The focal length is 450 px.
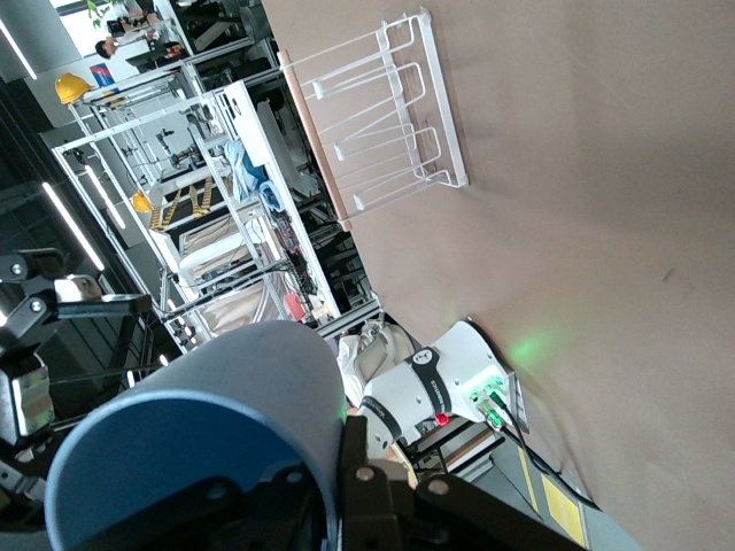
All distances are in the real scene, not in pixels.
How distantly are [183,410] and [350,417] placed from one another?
0.217 ft

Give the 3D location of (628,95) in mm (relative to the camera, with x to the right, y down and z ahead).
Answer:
(210, -148, 358)

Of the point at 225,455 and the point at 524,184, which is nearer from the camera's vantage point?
the point at 225,455

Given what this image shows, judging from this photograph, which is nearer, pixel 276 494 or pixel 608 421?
pixel 276 494

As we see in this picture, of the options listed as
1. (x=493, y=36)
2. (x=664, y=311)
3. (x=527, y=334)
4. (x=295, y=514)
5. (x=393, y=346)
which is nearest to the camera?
(x=295, y=514)

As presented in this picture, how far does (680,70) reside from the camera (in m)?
0.313

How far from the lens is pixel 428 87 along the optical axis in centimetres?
62.2

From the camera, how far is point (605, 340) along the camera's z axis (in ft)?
1.723

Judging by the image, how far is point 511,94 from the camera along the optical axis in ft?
1.583

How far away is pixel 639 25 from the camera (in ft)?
1.068

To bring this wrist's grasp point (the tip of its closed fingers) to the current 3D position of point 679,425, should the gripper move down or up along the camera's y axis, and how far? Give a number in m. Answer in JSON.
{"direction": "down", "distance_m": 0.101}

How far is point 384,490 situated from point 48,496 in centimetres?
8.8

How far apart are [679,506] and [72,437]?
2.193 feet

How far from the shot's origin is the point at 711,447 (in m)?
0.448

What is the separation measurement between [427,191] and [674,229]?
0.463 m

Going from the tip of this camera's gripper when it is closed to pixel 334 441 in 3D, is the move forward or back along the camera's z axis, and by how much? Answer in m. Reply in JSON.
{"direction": "back", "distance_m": 0.034}

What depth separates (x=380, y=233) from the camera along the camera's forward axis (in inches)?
46.50

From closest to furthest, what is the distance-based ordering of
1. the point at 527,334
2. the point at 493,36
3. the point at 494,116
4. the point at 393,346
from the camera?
the point at 493,36 → the point at 494,116 → the point at 527,334 → the point at 393,346

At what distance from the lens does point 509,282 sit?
0.674 metres

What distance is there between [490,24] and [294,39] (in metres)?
0.777

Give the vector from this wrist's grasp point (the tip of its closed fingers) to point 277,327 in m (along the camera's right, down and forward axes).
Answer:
(-0.025, -0.041, 0.005)

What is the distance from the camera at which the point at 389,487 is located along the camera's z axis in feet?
0.368

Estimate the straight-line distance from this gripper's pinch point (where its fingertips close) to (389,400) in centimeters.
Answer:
65.2

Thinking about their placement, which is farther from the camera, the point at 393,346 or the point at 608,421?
the point at 393,346

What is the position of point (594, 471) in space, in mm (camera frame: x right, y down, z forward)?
(353, 306, 695)

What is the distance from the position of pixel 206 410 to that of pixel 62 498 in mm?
63

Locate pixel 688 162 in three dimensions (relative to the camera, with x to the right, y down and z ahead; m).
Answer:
(0.244, -0.088, 0.338)
